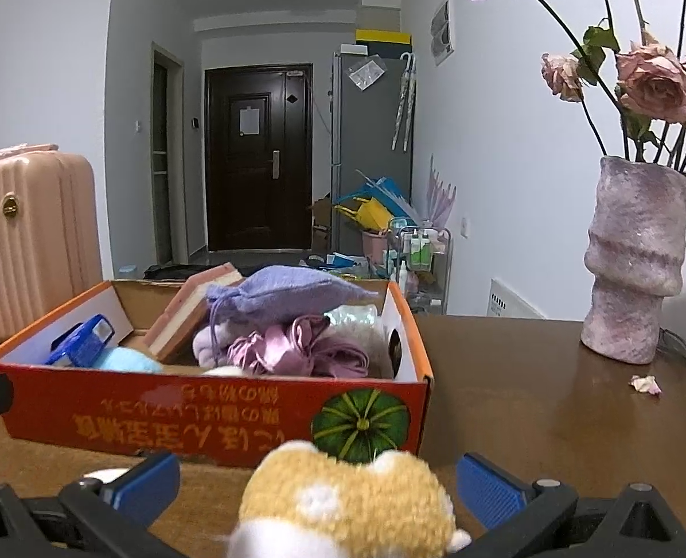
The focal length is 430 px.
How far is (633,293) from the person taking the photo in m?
0.420

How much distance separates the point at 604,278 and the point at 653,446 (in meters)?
0.225

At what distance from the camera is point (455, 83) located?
186.9 centimetres

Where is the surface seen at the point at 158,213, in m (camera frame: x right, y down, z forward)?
(-1.615, -0.631, 3.521)

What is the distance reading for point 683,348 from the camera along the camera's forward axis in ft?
1.446

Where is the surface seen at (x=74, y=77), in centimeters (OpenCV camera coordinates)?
(-169.1, -141.6, 217.5)

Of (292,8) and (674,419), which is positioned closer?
(674,419)

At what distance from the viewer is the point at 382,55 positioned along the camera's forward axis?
2771mm

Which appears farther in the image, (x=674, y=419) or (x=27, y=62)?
(x=27, y=62)

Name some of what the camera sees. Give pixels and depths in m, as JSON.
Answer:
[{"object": "purple vase", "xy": [634, 263], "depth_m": 0.404}, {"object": "lilac drawstring pouch", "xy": [284, 294], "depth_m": 0.286}, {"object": "purple satin scrunchie", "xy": [296, 346], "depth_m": 0.276}, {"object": "orange cardboard box", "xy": [215, 418], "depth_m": 0.240}]

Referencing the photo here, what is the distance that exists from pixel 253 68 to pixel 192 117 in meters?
0.882

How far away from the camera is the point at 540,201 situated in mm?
1117

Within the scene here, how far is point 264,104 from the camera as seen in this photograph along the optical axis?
4.380 metres

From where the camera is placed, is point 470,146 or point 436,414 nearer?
point 436,414

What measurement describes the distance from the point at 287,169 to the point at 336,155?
1.817 metres

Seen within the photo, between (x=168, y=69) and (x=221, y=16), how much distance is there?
3.092ft

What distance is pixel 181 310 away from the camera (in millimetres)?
369

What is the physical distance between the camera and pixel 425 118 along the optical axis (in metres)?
2.504
